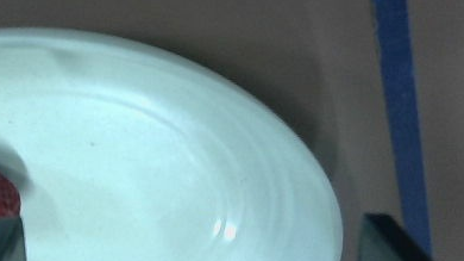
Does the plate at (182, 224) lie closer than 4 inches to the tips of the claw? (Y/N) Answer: Y.
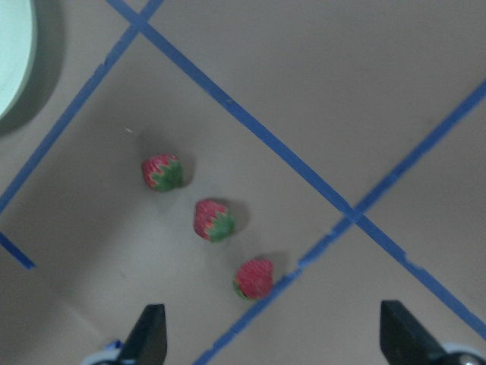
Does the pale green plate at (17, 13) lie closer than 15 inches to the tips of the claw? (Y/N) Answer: Y.
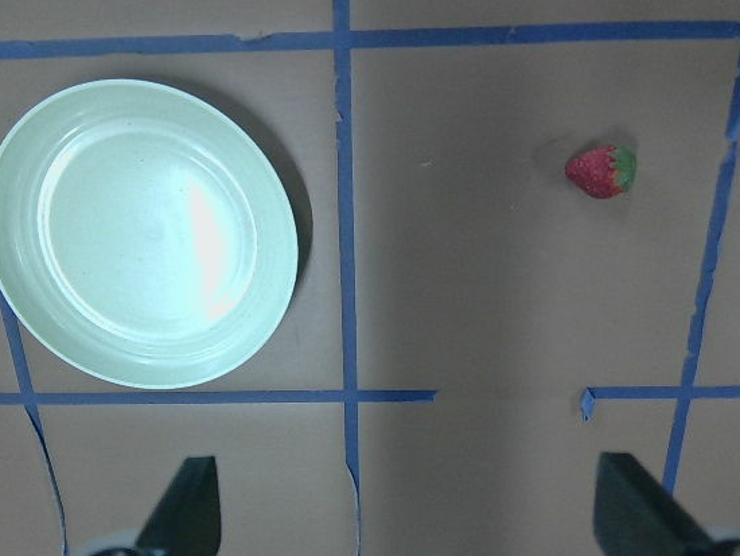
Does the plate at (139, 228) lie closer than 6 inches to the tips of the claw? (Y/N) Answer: N.
